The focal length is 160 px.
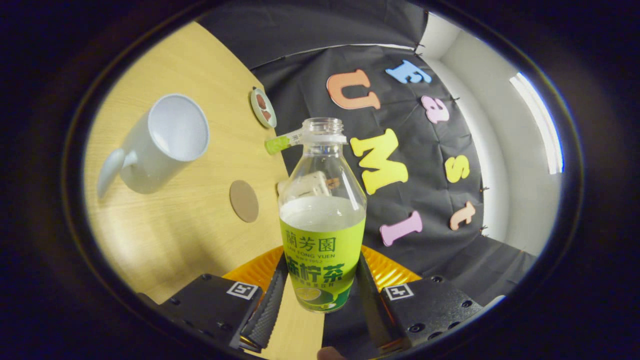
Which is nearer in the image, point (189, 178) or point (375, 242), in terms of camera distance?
point (189, 178)

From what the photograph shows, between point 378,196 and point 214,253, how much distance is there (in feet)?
2.65

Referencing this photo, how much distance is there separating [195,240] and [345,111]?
2.830ft

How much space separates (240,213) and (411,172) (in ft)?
2.87

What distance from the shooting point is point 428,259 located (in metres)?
0.81

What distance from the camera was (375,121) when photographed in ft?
2.61

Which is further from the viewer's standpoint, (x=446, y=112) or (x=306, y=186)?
(x=446, y=112)

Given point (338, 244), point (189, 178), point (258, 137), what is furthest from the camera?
point (258, 137)

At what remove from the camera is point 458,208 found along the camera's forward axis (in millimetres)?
811

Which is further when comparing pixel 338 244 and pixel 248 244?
pixel 248 244

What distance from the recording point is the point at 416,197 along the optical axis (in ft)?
2.73

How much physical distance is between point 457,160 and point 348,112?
831 mm

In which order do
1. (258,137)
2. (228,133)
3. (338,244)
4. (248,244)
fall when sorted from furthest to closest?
1. (258,137)
2. (228,133)
3. (248,244)
4. (338,244)

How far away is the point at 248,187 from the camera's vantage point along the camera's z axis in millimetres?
293

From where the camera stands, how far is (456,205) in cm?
81.7

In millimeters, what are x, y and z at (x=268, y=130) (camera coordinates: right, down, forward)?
(-217, -235, 564)

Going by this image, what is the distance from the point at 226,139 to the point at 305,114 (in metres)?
0.57

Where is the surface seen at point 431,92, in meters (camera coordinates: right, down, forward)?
(0.780, -0.756, 0.778)

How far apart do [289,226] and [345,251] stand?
0.132ft

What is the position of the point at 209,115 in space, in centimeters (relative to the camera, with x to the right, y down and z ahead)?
(-23.3, -15.8, 23.2)

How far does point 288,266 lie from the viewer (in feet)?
0.36

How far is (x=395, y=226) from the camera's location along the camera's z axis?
82.9cm

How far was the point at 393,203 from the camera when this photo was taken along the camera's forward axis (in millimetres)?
837
